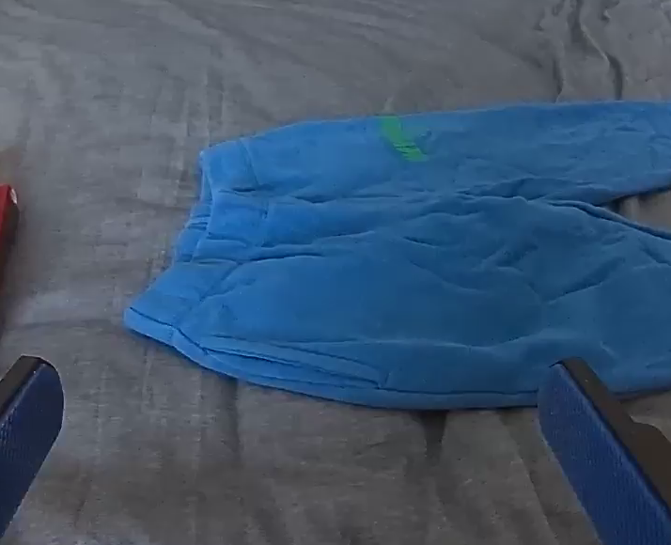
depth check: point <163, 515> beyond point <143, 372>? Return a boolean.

False

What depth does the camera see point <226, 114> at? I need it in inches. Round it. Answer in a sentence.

It's about 23 inches away.

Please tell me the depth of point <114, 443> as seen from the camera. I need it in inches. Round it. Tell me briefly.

Depth: 12 inches.

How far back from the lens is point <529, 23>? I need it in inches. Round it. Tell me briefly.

Looks like 31 inches.

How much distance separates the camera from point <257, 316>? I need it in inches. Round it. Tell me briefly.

Looks like 13 inches.

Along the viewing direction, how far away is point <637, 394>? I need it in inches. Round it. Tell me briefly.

Estimated at 12 inches.

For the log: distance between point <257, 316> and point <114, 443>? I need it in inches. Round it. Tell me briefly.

Close to 4 inches.

